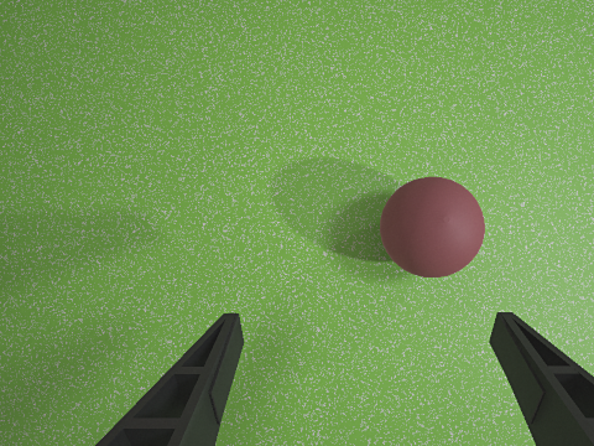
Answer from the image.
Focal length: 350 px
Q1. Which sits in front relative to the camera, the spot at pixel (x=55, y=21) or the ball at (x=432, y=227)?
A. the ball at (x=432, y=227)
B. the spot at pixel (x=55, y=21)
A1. A

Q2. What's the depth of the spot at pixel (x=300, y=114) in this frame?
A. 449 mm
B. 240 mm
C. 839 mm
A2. B

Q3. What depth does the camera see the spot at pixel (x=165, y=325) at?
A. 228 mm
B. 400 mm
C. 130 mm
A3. A

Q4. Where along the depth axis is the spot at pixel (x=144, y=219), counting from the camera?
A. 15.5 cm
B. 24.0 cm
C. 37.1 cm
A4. B

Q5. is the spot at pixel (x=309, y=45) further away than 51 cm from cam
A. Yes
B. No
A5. B

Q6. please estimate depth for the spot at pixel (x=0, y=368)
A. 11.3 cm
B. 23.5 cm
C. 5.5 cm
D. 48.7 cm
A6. B

